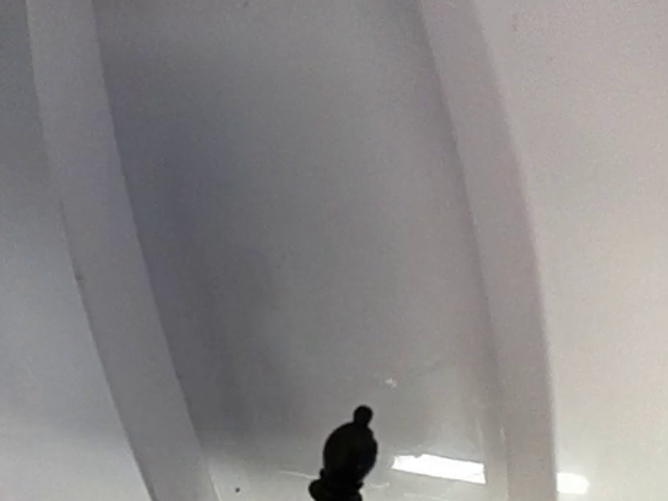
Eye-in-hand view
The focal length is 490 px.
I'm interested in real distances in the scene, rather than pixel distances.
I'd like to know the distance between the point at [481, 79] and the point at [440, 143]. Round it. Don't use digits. two centimetres
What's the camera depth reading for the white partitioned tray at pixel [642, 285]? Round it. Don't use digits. eleven centimetres
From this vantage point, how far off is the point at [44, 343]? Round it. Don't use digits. eleven centimetres
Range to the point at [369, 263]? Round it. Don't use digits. eleven centimetres
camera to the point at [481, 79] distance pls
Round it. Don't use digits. eleven centimetres
